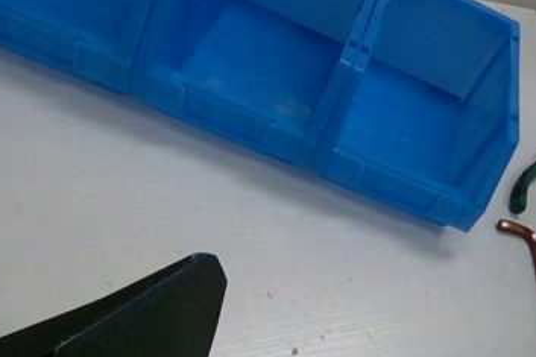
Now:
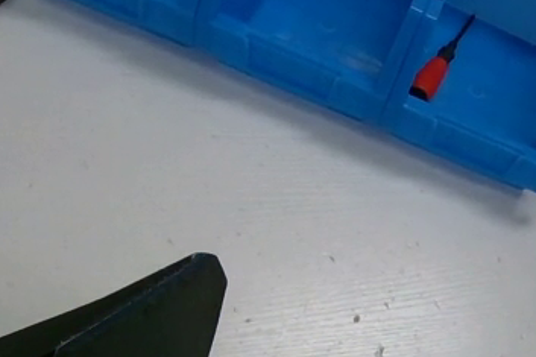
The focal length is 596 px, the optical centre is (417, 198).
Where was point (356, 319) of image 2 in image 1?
[294, 352]
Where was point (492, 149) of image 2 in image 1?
[416, 189]
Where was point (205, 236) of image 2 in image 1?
hidden
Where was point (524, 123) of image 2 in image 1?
[444, 165]
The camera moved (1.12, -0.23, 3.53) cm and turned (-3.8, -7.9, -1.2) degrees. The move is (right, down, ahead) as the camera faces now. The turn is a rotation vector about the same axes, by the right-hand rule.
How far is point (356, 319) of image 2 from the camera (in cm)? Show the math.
Match in image 1: (294, 352)
Lens distortion: small
Corrected for the turn = (294, 352) rotated by (3.8, 7.9, 1.2) degrees = (376, 306)
Disparity in x = 376 - 356 = 20 px
Pixels from centre = 376 - 417 = -41 px
Depth = (focal length · move right - pixels from centre · move ahead) / disparity = (596 · 1.12 - (-41) · 3.53) / 20 = (667.52 - (-144.73)) / 20 = 812.25 / 20 = 40.6 cm
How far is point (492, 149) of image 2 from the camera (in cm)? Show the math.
Match in image 1: (416, 189)
Lens distortion: small
Corrected for the turn = (416, 189) rotated by (3.8, 7.9, 1.2) degrees = (499, 150)
Disparity in x = 499 - 492 = 7 px, too small to triangulate
Estimated depth ≈ 45.9 cm
